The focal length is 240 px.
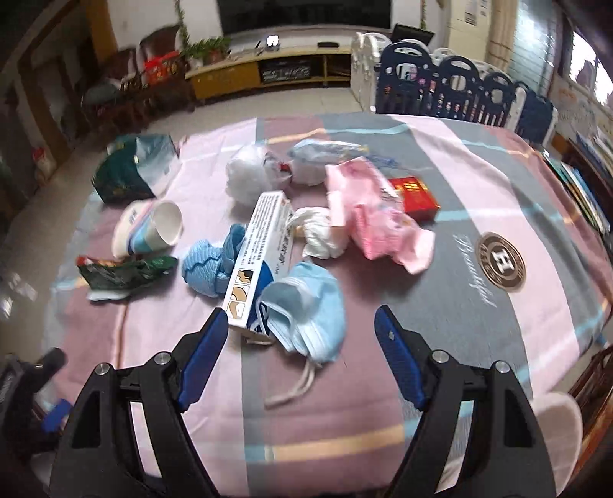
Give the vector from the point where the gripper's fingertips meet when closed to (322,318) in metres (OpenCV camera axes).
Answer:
(0.012, 0.014, 0.033)

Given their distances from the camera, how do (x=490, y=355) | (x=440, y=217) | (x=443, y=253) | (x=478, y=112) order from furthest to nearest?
(x=478, y=112) > (x=440, y=217) > (x=443, y=253) > (x=490, y=355)

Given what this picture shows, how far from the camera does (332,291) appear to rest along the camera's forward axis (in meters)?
0.173

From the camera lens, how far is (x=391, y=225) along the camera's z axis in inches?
6.74

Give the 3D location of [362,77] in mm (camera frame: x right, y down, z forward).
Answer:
(416, -1205, 1309)

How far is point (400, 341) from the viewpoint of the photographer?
0.275 feet

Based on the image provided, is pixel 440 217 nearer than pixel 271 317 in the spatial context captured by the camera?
No

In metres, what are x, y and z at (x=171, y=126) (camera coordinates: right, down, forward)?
(-1.201, -1.111, 1.686)

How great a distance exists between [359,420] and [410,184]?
0.821 ft

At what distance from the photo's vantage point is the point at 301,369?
0.170 m

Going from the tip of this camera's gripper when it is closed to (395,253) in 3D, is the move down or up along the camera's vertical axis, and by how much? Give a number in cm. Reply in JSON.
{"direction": "up", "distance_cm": 3.3}

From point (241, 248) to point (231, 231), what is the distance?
0.63 inches

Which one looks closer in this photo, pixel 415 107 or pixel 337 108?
pixel 415 107

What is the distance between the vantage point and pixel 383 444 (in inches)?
4.98

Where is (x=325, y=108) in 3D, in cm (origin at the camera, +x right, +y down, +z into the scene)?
(16.1, -103.4, 152.6)

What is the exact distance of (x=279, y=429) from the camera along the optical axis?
0.141 metres

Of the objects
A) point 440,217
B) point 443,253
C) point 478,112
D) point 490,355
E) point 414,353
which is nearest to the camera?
point 414,353

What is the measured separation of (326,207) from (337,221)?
69 mm

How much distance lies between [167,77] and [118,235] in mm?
2203

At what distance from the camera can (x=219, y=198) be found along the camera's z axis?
289 mm

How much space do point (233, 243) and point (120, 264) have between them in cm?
13.4

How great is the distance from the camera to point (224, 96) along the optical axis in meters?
1.856

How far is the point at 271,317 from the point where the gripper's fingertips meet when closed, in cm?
5.1

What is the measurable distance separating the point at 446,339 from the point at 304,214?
0.178 meters

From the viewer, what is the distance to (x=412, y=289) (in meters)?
0.203

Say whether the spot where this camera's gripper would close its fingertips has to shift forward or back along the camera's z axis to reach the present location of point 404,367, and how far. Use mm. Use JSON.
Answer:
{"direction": "back", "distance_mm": 54}

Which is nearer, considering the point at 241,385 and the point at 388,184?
the point at 241,385
